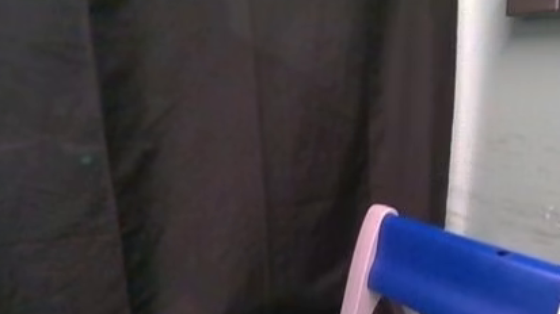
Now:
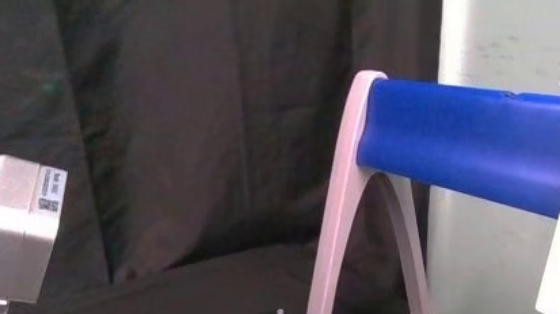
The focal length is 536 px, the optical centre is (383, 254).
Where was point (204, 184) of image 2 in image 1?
[227, 272]
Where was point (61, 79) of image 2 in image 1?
[105, 186]
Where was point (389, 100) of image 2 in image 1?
[398, 238]
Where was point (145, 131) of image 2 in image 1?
[176, 227]
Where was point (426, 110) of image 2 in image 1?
[430, 251]
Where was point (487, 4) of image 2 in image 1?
[495, 105]
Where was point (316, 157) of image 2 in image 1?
[333, 244]
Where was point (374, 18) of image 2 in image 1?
[390, 118]
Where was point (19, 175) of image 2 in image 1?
out of view
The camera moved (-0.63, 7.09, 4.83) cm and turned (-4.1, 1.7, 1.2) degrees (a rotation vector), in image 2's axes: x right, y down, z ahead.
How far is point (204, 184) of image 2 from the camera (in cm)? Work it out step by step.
In image 1: (227, 272)
Lens distortion: small
Without the rotation = (227, 272) rotated by (4.1, -1.7, -1.2) degrees = (210, 237)
Disparity in y = 237 − 184 = 53 px
Pixels from centre = 237 − 254 = -17 px
Depth = (focal length × move down − pixels from centre × move ahead) ÷ disparity = (536 × 7.09 − (-17) × 4.83) ÷ 53 = (3800.24 − (-82.11)) ÷ 53 = 3882.35 ÷ 53 = 73.3 cm
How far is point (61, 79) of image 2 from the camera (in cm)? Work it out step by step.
In image 1: (105, 186)
Lens distortion: small
Without the rotation = (105, 186) rotated by (4.1, -1.7, -1.2) degrees = (79, 151)
Disparity in y = 151 − 79 = 72 px
Pixels from centre = 151 − 254 = -103 px
Depth = (focal length × move down − pixels from centre × move ahead) ÷ disparity = (536 × 7.09 − (-103) × 4.83) ÷ 72 = (3800.24 − (-497.49)) ÷ 72 = 4297.73 ÷ 72 = 59.7 cm
